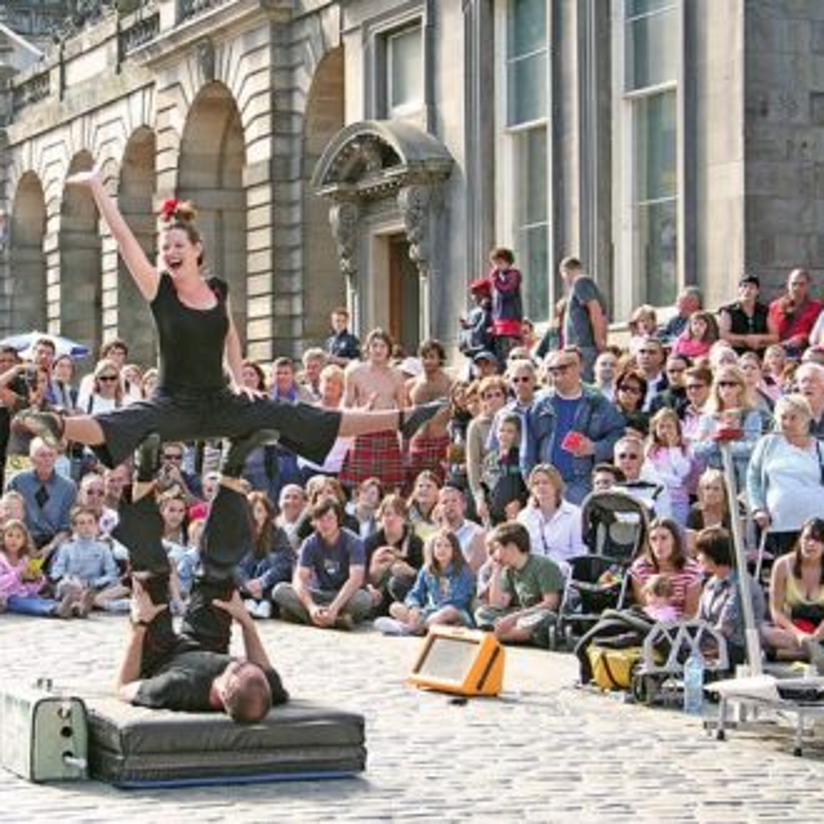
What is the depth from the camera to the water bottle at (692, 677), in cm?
1279.7
